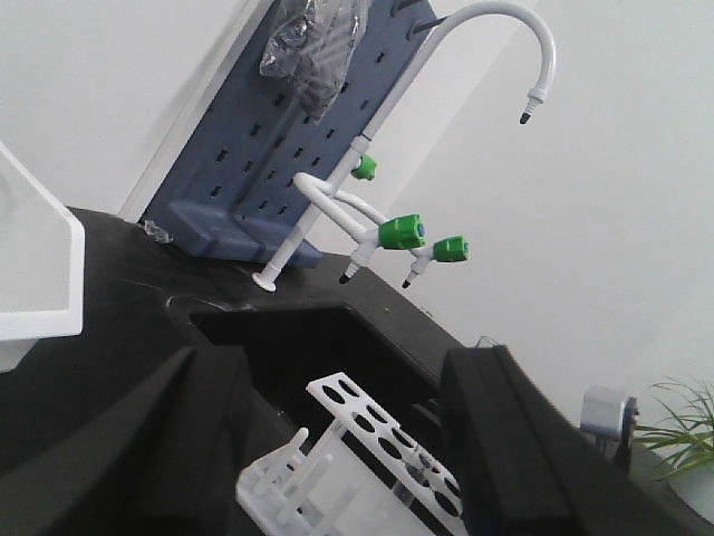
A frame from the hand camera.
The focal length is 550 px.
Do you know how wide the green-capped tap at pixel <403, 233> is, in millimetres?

Close to 56 millimetres.

